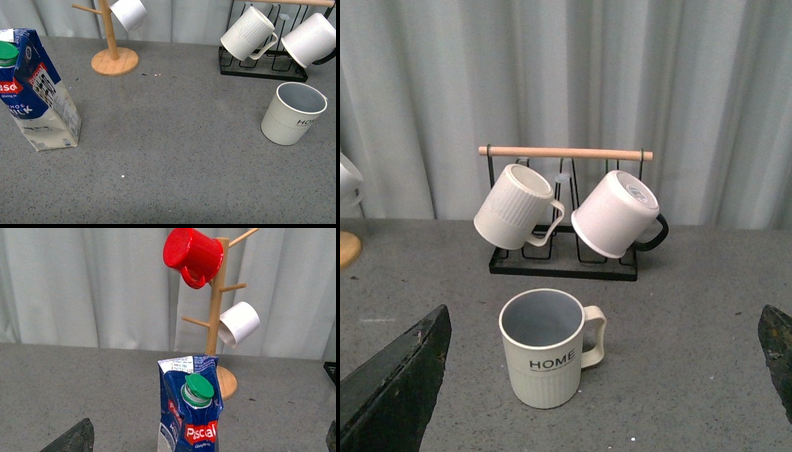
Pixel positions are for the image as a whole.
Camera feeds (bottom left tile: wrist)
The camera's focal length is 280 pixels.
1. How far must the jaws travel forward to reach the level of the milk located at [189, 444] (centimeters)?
I'd say 12.2 cm.
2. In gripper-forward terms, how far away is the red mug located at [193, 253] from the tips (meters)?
Estimated 0.359 m.
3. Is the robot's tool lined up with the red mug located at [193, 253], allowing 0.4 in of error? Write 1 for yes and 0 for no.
0
